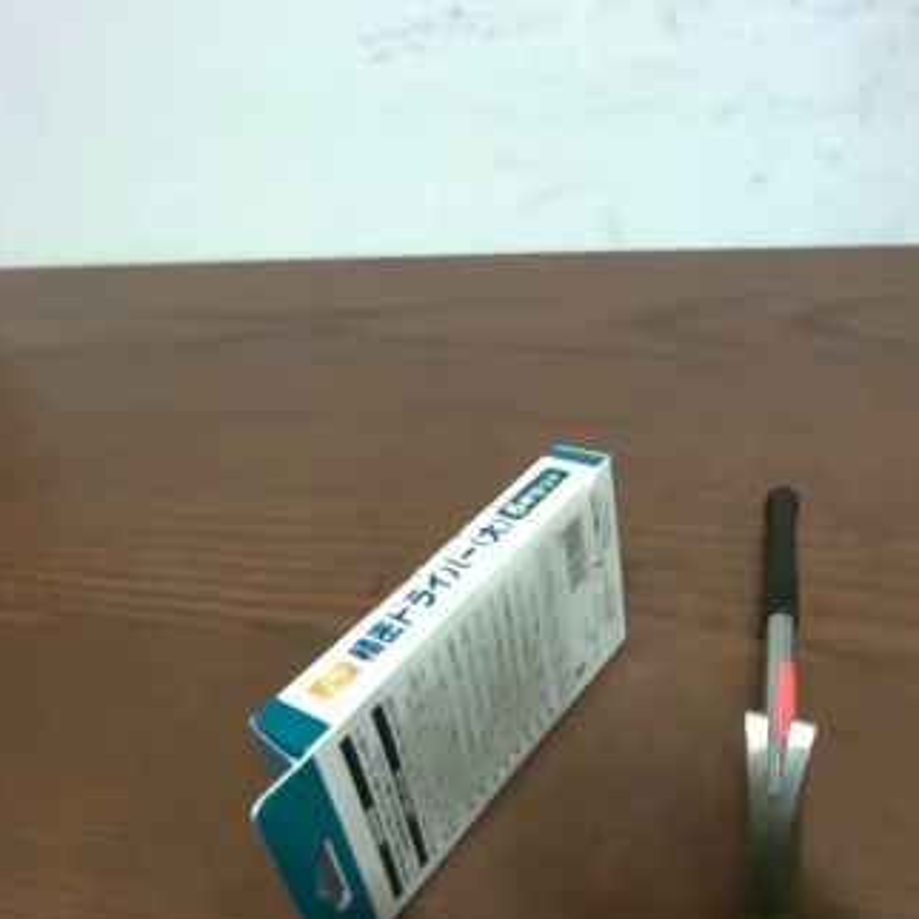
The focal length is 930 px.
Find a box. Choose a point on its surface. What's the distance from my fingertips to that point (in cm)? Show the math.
Where the fingertips would meet: at (491, 842), depth ≈ 9.5 cm
Box: at (400, 729), depth ≈ 23.0 cm
Ahead = object depth - fingertip depth = 23.0 - 9.5 = 13.5 cm
Right of the fingertips ≈ -2.4 cm
Down from the fingertips ≈ 1.9 cm
Straight-line distance = sqrt(ahead^2 + right^2 + down^2) = sqrt(13.5^2 + (-2.4)^2 + 1.9^2) = 13.8 cm
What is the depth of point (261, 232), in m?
0.637
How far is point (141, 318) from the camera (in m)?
0.589
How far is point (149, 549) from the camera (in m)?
0.398
